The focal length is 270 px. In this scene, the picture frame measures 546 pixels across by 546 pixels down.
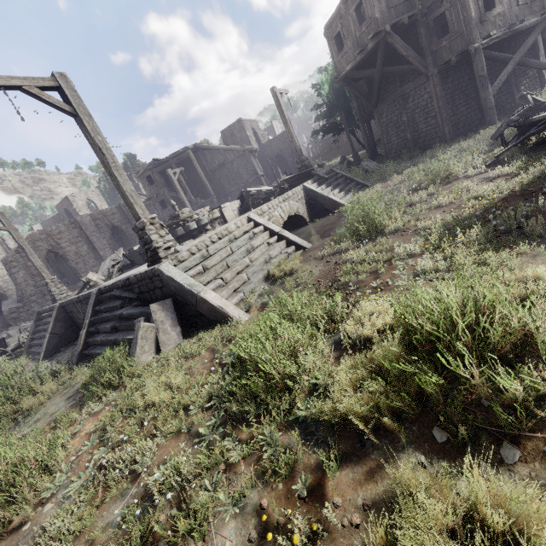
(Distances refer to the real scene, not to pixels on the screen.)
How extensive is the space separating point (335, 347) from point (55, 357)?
11.1 m

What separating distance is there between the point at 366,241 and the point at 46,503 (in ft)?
22.0

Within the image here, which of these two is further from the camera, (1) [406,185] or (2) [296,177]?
(2) [296,177]

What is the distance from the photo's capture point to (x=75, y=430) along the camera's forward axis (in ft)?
14.6

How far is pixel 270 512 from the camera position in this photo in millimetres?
2039

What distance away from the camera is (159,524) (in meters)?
2.23

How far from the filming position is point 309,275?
20.1 ft

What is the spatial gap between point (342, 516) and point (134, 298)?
6.89 m

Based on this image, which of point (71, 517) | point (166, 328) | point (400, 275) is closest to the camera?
point (71, 517)

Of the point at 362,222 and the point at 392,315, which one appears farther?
the point at 362,222

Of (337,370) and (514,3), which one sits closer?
(337,370)

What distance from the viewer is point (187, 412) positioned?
358cm

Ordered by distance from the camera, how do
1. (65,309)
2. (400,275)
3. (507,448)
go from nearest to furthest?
(507,448)
(400,275)
(65,309)

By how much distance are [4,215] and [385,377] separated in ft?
55.8

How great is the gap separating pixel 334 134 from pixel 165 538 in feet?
123

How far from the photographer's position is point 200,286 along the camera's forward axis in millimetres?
6094

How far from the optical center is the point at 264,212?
9.63 meters

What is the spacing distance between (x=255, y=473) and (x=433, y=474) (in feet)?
4.55

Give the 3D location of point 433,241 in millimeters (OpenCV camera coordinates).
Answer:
(2773, -537, 4707)

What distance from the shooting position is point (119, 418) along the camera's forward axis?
4109 mm

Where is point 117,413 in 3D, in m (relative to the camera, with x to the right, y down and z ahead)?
(-2.42, 2.18, 4.24)

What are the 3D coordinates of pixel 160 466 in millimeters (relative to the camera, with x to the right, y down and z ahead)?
(-1169, 2014, 2846)

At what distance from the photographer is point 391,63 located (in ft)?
55.1
